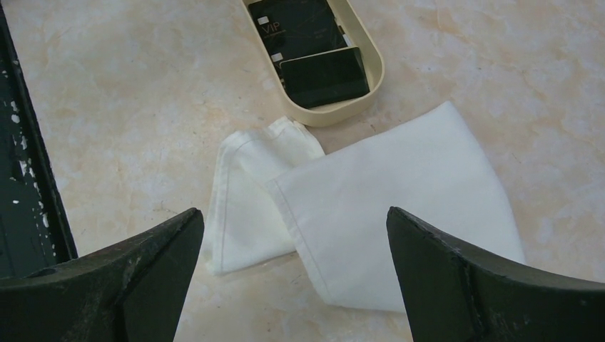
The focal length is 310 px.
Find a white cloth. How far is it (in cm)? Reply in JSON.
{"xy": [417, 169], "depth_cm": 27.7}
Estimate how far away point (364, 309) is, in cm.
27.7
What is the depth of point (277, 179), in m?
0.265
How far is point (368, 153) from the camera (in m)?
0.278
